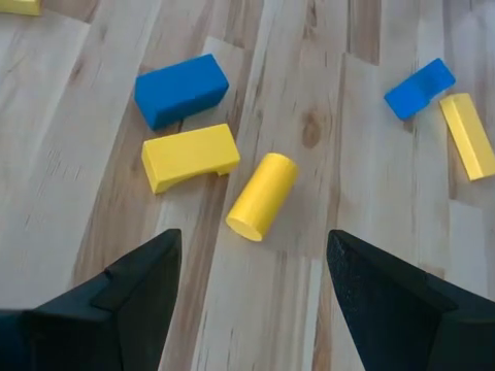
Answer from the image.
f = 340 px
To reach the yellow cylinder, the blue block at (182, 88) would have to move horizontally in the image, toward the right.
Seen from the camera, the offset of the yellow cylinder at (261, 196) from the yellow bar at (191, 156) is 4.7 cm to the right, 2.7 cm down and 1.1 cm forward.
the on-screen vertical direction for getting the yellow bar to the blue block at (182, 88) is up
